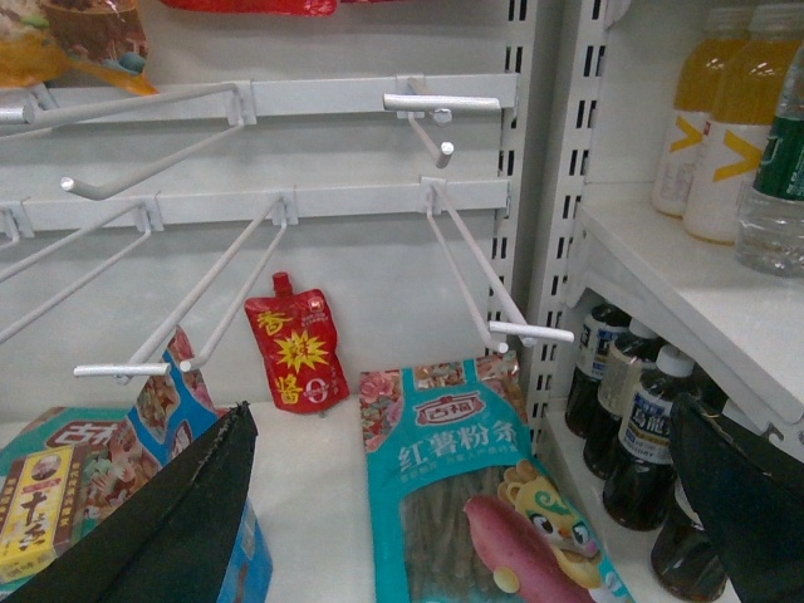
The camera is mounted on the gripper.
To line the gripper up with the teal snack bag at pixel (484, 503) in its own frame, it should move 5.4 centimeters right and 29.5 centimeters down.
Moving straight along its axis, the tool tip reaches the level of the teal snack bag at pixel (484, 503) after 22.2 centimeters.
